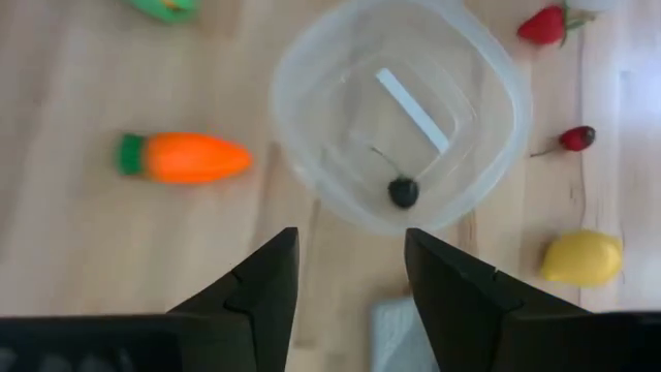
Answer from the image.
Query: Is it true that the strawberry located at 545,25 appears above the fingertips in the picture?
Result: Yes.
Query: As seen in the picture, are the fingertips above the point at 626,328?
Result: Yes.
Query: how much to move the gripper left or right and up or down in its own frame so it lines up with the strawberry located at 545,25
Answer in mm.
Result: 177 mm to the right and 83 mm up.
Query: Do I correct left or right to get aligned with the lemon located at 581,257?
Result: Right.
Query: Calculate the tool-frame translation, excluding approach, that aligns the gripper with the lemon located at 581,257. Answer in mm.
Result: 186 mm to the right and 89 mm down.
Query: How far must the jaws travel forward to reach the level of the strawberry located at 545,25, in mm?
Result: 223 mm.
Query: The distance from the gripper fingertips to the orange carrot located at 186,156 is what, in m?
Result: 0.169 m.
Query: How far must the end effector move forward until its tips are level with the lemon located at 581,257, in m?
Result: 0.127 m.
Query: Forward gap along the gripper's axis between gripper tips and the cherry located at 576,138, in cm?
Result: 18.4 cm.
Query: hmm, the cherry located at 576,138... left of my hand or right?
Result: Right.
